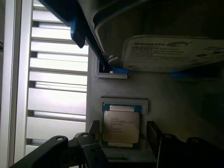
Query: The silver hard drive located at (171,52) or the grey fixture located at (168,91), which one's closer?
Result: silver hard drive
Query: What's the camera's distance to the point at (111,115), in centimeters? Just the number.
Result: 15.9
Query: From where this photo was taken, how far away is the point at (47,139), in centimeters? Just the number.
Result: 18.5
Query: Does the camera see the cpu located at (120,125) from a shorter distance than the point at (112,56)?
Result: no
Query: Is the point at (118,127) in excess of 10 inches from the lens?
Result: no
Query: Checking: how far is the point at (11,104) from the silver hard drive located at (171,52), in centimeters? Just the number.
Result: 20.7
